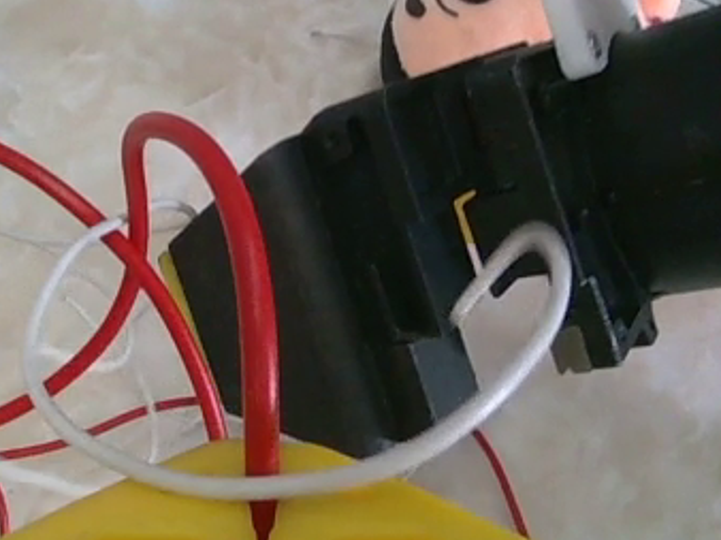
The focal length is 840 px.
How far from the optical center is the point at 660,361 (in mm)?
366

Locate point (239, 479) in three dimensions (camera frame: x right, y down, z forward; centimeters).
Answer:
(-1.1, 1.9, 8.0)

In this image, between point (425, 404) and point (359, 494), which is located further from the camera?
point (425, 404)

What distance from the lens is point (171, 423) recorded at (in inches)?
12.36

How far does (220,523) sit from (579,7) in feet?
0.414

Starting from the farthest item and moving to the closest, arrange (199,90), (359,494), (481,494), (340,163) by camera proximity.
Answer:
(199,90) > (481,494) > (340,163) > (359,494)

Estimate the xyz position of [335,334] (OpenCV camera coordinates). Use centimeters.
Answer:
(-0.5, 1.1, 15.2)

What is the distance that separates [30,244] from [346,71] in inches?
6.85

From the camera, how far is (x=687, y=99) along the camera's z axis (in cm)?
15.8

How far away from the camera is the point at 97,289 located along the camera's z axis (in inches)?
13.13

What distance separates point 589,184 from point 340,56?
27.0 cm

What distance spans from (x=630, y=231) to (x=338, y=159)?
0.062m

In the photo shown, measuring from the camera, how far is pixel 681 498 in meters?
0.339

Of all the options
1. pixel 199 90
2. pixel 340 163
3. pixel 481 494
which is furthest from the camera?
pixel 199 90

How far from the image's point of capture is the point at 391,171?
143 millimetres

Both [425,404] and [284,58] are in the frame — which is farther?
[284,58]

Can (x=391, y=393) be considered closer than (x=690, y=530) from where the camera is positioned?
Yes

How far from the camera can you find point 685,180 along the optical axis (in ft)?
0.528

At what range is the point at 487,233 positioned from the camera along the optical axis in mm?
158

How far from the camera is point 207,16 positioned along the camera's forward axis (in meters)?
0.413

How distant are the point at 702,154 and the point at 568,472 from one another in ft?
0.664

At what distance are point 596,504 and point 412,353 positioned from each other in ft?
0.683

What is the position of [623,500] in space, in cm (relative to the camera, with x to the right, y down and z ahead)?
(9.6, 8.4, 33.5)
